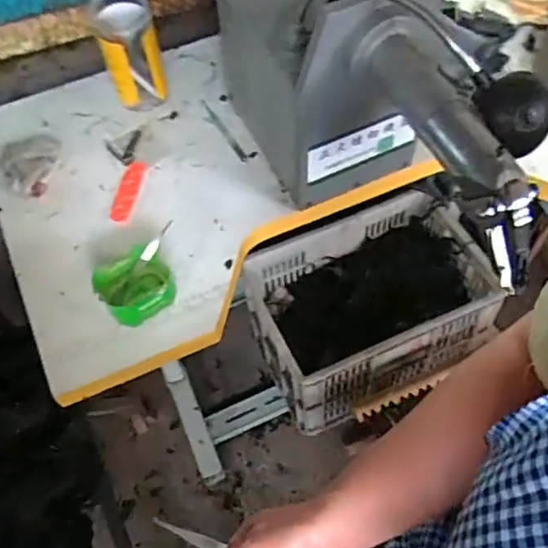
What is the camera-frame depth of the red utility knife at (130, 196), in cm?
89.3
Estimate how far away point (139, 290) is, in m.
0.753
